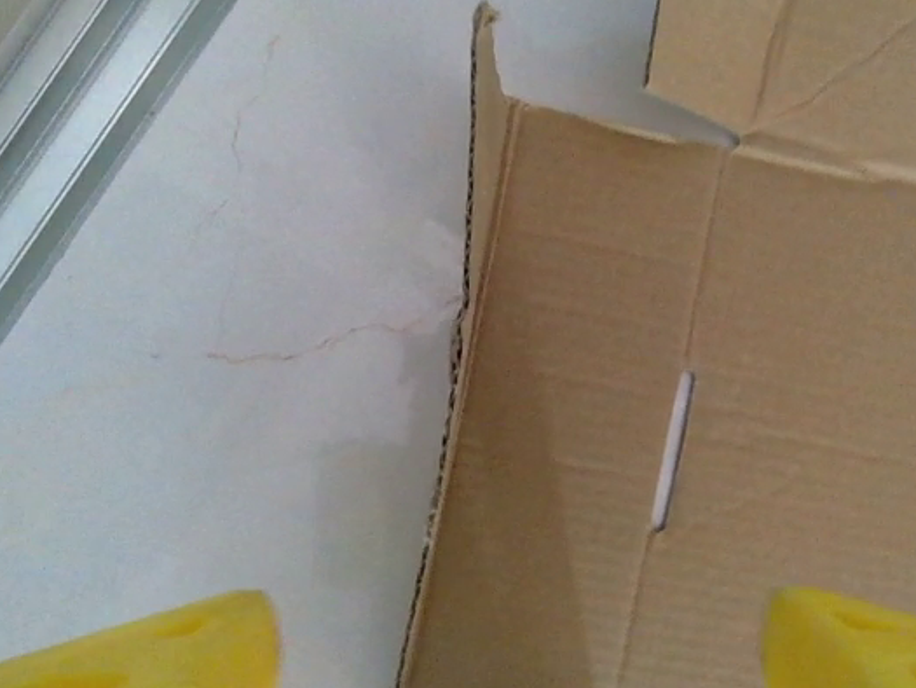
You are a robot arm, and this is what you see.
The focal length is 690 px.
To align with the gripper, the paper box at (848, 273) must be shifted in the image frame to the left.
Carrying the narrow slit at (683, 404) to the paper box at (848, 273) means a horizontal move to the right in the frame.
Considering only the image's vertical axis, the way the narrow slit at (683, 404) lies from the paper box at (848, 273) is down.
